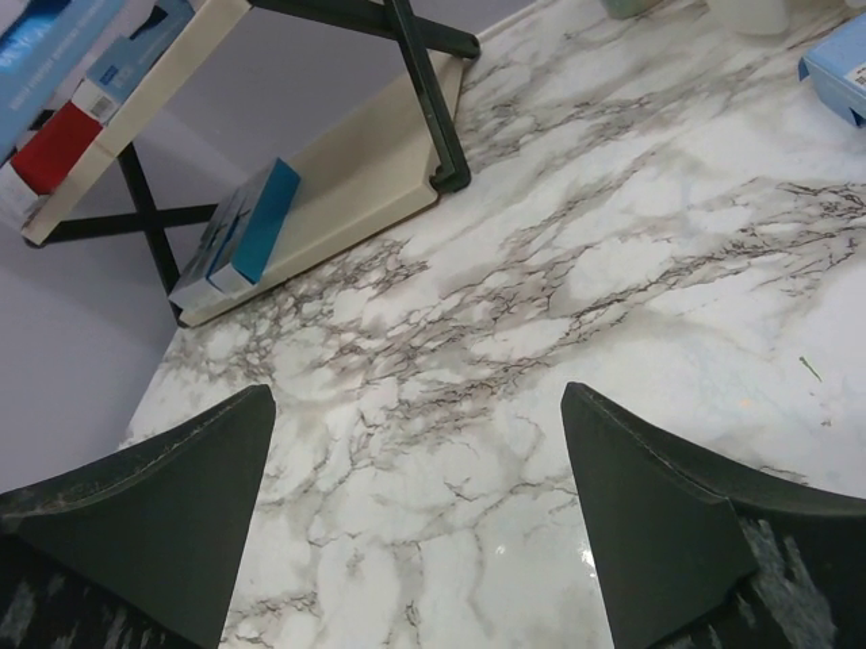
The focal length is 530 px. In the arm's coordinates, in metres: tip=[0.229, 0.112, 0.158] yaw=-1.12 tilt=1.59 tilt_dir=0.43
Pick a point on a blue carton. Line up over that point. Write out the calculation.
Blue carton: at (834, 64)
Spot straight below the gripper: (635, 540)
Gap right in the picture ≈ 0.166 m
Gap up in the picture ≈ 0.175 m
Picture right, in the arm's axes = (cos(yaw), sin(yaw)) = (cos(-1.12), sin(-1.12)) = (0.436, -0.900)
Picture up, in the arm's axes = (-sin(yaw), cos(yaw)) = (0.900, 0.436)
Move = gap right × picture right + gap up × picture up = 0.166 × (0.436, -0.900) + 0.175 × (0.900, 0.436) = (0.230, -0.073) m
Goal = tip + move = (0.229, 0.112) + (0.230, -0.073) = (0.459, 0.039) m
Length of the move = √(0.230² + (-0.073)²) = 0.241 m
Already lined up (within 0.02 m)? 0.241 ≥ 0.02, so no
